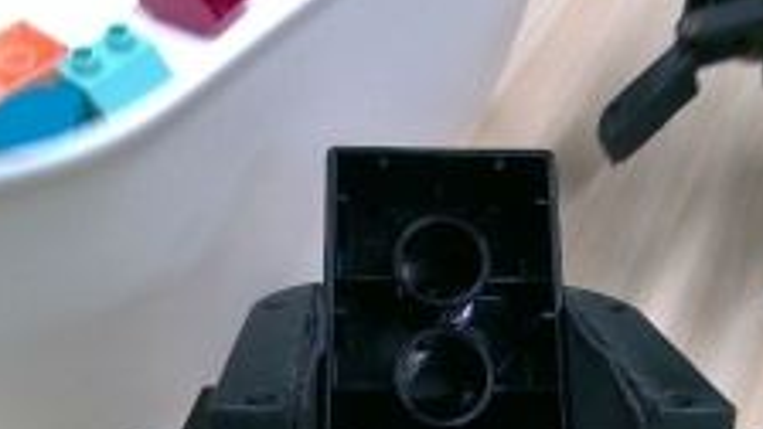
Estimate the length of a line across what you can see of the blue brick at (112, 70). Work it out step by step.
Real span ≈ 2.9 cm
Edges: (82, 89), (152, 46)
Apparent span = √((152 - 82)² + (89 - 46)²) = 82 px
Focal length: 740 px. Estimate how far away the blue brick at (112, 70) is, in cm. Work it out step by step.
Depth = focal length × real span / apparent span = 740 × 2.9 / 82 = 26.2 cm
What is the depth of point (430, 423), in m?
0.098
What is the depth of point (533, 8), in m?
0.362
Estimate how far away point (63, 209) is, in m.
0.089
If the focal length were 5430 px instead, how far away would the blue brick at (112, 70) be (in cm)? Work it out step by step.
Depth = focal length × real span / apparent span = 5430 × 2.9 / 82 = 192.0 cm
